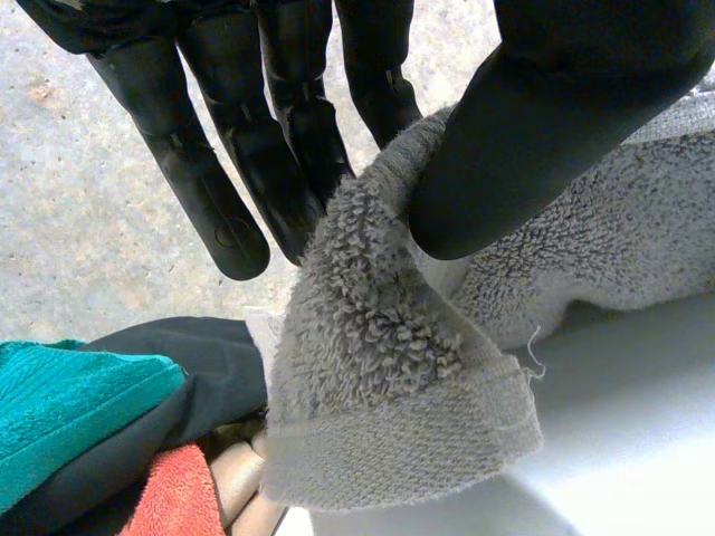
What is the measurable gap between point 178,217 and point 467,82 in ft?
1.651

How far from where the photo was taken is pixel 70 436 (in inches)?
8.13

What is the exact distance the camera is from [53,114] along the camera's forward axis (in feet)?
1.742

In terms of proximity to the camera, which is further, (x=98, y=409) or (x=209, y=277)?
(x=209, y=277)

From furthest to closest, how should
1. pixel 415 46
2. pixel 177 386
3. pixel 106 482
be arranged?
1. pixel 415 46
2. pixel 177 386
3. pixel 106 482

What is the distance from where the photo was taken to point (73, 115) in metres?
0.538

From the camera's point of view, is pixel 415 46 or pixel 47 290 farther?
pixel 415 46

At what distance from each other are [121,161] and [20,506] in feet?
1.549

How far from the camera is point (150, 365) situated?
0.844ft

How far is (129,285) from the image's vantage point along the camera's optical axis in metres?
0.574

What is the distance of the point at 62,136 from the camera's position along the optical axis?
0.536m

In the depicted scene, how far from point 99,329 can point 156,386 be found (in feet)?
1.258

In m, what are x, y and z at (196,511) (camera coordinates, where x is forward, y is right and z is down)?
(0.216, -0.081, 0.119)

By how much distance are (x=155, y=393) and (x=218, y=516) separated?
0.253 feet

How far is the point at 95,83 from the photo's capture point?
544mm

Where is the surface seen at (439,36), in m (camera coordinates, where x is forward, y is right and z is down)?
(0.695, 0.129, -0.376)

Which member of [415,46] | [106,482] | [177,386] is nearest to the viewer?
[106,482]

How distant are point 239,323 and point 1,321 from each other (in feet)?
1.263

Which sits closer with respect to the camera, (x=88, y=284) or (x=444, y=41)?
(x=88, y=284)

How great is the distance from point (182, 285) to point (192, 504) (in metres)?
0.420

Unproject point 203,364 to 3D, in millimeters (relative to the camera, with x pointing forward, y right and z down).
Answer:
(277, -98, 59)

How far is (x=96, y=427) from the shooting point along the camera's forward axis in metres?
0.218

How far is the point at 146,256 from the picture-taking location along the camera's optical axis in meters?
0.578
